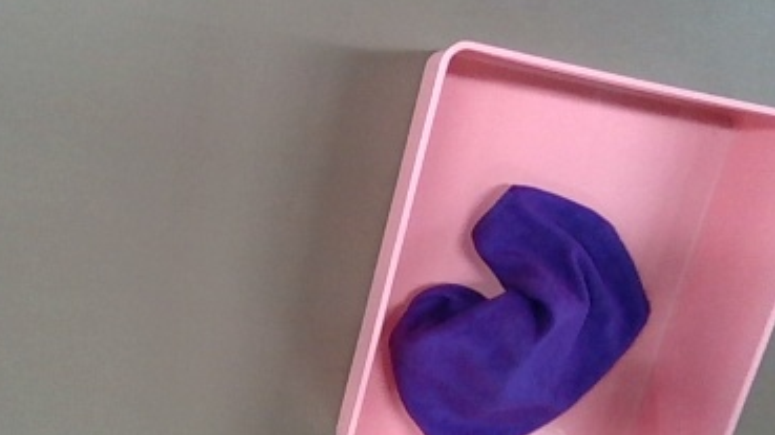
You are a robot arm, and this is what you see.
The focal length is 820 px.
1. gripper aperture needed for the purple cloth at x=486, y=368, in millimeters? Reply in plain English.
The purple cloth at x=486, y=368 has a width of 119mm.
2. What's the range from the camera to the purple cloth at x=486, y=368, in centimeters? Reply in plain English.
The depth of the purple cloth at x=486, y=368 is 56.0cm.
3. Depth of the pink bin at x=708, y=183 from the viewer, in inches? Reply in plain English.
Measured from the camera, the pink bin at x=708, y=183 is 22.7in away.
